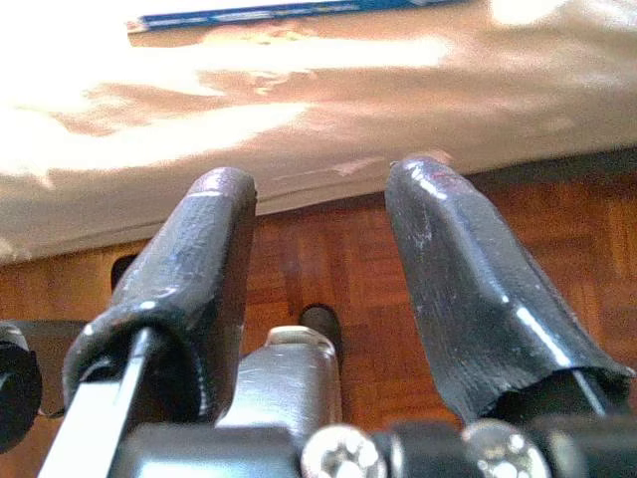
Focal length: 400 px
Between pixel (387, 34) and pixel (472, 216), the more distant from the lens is pixel (387, 34).
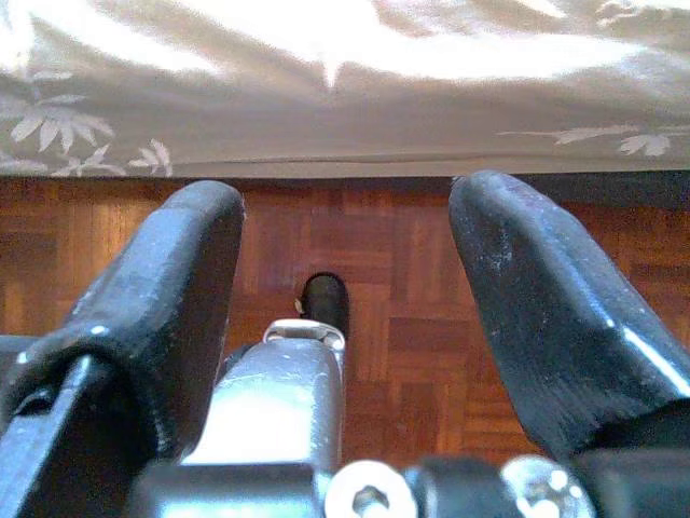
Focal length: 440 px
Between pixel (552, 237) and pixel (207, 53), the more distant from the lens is pixel (207, 53).
